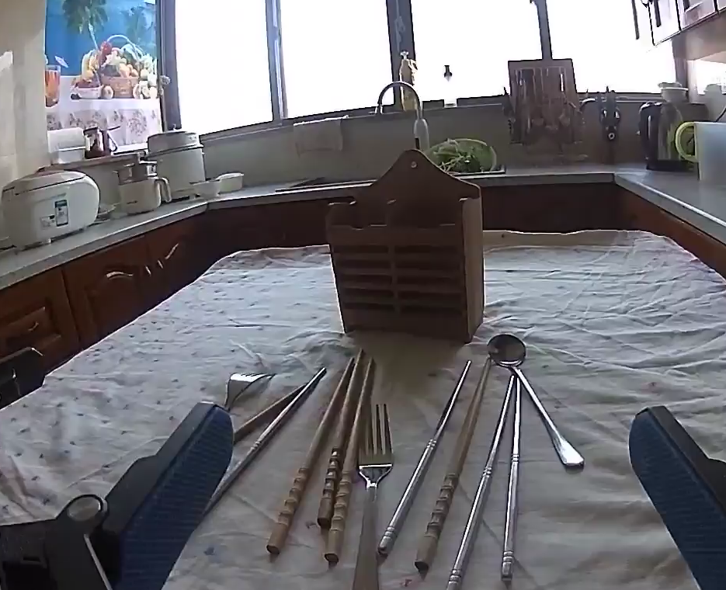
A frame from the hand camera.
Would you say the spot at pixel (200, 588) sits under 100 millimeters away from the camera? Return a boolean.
false

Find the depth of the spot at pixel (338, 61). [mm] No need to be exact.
2152 millimeters

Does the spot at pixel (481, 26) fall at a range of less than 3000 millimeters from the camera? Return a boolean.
true

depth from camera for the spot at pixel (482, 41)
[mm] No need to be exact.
1911 millimeters

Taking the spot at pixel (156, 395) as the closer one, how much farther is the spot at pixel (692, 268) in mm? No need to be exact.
112 millimeters

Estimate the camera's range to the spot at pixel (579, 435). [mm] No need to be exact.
288 millimeters

